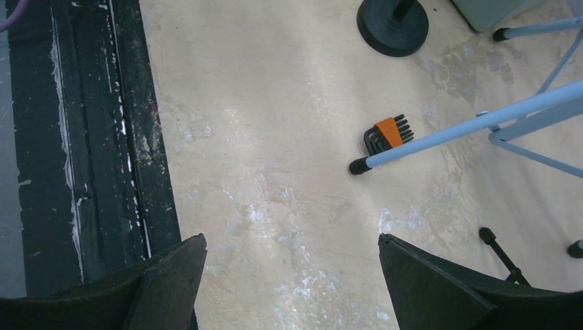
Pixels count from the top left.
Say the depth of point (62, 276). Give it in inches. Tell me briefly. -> The scene depth at point (62, 276) is 11.9 inches.
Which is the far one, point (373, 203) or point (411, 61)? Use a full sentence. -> Of point (373, 203) and point (411, 61), the one farther from the camera is point (411, 61).
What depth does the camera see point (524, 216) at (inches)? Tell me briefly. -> Along the camera's viewing axis, point (524, 216) is 16.3 inches out.
